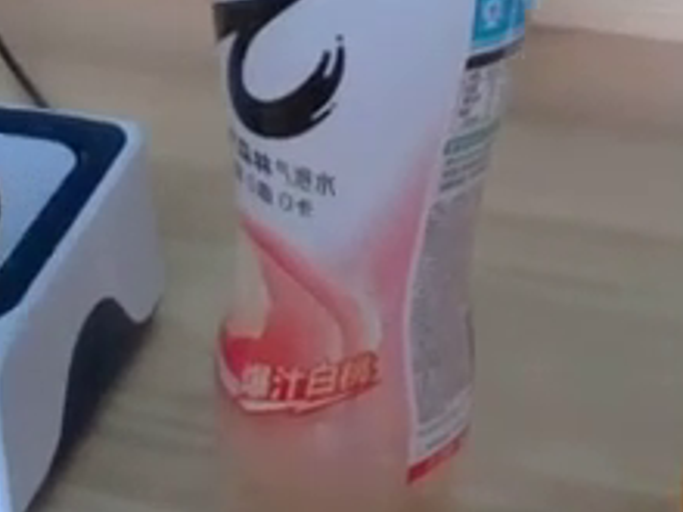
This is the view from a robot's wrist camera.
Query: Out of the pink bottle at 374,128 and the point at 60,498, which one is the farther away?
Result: point at 60,498
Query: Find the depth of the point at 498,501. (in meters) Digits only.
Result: 0.273
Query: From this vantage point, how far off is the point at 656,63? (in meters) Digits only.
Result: 0.506
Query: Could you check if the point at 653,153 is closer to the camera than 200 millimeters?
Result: no
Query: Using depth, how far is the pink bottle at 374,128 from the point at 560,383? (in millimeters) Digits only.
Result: 151
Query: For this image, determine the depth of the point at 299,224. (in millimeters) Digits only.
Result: 207
